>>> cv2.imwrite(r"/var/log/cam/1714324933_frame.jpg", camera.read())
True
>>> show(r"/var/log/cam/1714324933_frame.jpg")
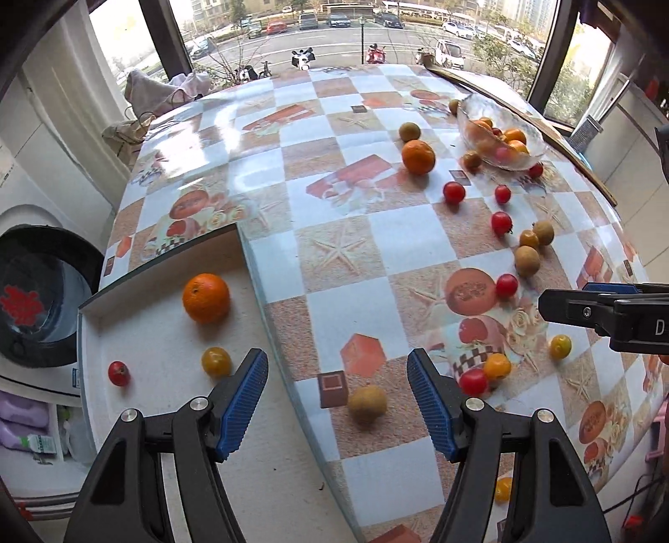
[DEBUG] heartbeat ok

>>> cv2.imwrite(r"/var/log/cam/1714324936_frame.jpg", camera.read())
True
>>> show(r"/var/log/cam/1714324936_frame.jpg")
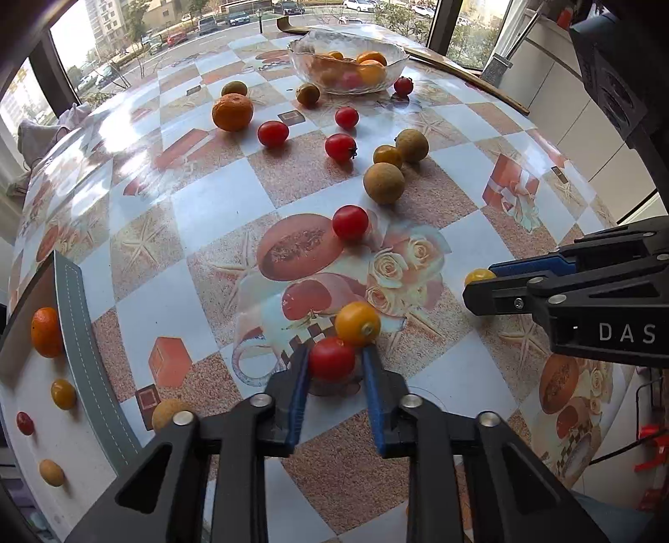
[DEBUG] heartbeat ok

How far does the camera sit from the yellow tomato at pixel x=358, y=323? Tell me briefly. Roughly 114 millimeters from the viewpoint.
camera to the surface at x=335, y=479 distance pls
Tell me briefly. Somewhere near 105 millimeters.
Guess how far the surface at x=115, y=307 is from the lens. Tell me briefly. Roughly 128 millimeters.
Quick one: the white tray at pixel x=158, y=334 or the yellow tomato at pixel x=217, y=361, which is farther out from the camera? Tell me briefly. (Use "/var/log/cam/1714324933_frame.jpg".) Probably the white tray.
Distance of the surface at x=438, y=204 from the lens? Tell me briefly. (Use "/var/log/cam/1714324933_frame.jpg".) Around 229 millimeters.
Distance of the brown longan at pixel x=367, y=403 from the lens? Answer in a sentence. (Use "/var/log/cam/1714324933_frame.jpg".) I'd estimate 146 millimeters.
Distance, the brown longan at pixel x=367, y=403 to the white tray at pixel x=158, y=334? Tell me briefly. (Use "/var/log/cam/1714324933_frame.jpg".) 183 millimeters
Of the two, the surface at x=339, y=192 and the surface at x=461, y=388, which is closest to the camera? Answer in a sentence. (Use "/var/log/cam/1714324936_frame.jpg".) The surface at x=461, y=388 is closest.
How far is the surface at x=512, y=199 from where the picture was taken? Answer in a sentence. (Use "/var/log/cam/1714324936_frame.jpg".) That's 175 millimeters.
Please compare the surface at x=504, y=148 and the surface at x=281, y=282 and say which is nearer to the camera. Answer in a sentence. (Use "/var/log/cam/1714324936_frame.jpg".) That's the surface at x=281, y=282.
